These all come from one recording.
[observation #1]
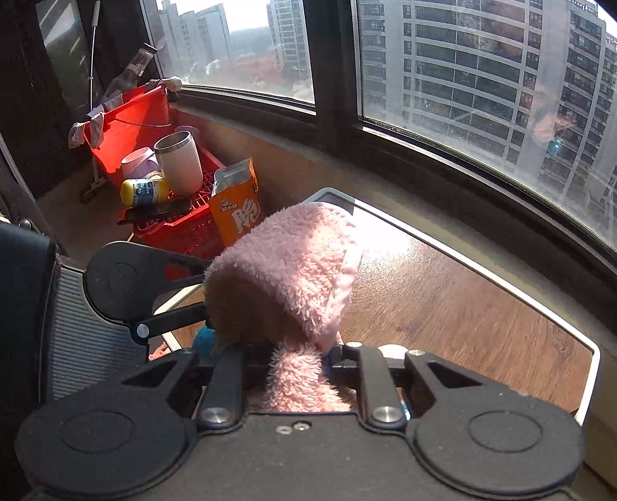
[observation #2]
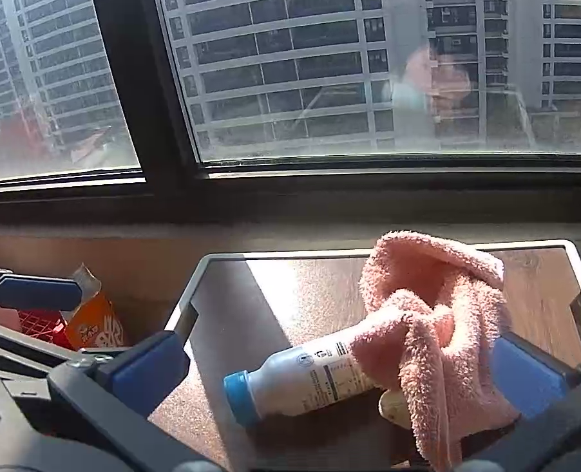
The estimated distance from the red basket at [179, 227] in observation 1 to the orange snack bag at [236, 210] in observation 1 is 129 mm.
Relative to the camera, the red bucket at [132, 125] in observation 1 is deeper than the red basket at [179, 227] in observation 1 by 203 mm.
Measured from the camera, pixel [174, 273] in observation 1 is 166 mm away.
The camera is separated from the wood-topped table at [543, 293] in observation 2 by 381 mm.
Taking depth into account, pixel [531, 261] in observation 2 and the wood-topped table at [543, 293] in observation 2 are 48 mm apart.
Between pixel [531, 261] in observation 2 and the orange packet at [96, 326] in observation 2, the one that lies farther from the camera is the orange packet at [96, 326] in observation 2.
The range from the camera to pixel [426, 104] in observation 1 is 352 mm.
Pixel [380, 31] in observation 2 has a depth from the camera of 495 mm.
